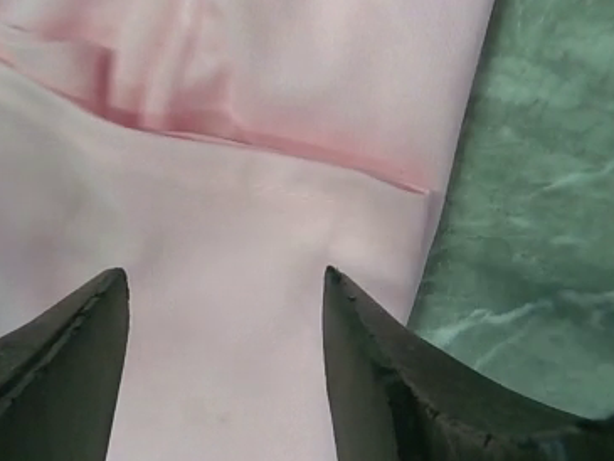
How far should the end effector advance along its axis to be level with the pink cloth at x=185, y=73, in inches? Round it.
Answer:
3 in
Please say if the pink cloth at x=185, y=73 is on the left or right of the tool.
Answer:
Left
